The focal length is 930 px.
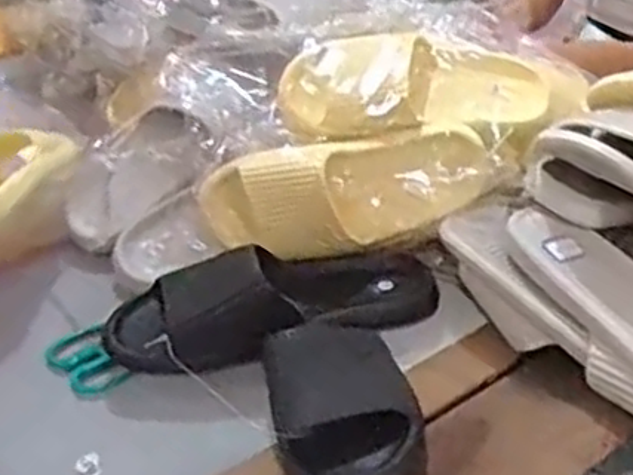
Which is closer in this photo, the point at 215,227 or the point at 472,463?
the point at 472,463

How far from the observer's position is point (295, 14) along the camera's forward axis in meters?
0.880

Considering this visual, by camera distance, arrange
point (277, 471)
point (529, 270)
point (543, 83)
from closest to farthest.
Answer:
point (277, 471)
point (529, 270)
point (543, 83)

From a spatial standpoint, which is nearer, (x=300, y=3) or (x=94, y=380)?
(x=94, y=380)

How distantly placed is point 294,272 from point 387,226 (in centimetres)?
9.0

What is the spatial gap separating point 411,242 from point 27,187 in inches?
13.70

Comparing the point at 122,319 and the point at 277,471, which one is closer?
the point at 277,471

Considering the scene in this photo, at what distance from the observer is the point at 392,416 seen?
0.678 metres

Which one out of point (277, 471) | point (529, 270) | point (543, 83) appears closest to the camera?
point (277, 471)

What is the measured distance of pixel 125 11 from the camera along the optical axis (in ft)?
3.248

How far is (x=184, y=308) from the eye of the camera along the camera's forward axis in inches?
30.39

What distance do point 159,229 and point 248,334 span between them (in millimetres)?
166

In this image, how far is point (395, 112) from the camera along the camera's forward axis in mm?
801

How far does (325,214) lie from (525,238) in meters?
0.170

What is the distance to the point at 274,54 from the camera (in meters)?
0.872

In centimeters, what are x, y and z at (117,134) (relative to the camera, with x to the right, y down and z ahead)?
(-20.0, -10.4, 93.5)

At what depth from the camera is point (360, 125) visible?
832 millimetres

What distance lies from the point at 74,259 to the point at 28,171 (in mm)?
146

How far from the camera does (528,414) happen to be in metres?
0.745

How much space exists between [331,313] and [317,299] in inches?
0.68

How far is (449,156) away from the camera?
0.796m

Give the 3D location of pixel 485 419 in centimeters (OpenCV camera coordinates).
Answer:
(13.6, 14.5, 75.2)

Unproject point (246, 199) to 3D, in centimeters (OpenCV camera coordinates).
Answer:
(-6.1, -3.3, 81.2)
